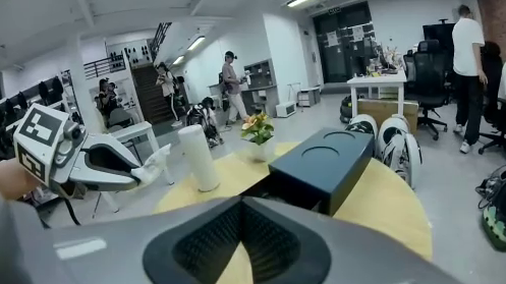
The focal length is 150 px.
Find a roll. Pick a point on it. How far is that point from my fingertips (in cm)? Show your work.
Where the fingertips would meet: pixel (233, 194), depth ≈ 10.7 cm
Roll: pixel (197, 156), depth ≈ 36.9 cm
Forward = object depth - fingertip depth = 36.9 - 10.7 = 26.2 cm
Right of the fingertips ≈ -10.7 cm
Down from the fingertips ≈ 3.1 cm
Straight-line distance = √(forward² + right² + down²) = √(26.2² + (-10.7)² + 3.1²) = 28.5 cm
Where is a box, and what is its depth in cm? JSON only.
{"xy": [322, 162], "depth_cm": 28.8}
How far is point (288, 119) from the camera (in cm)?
311.5
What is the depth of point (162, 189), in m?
1.590
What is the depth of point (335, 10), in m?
3.759
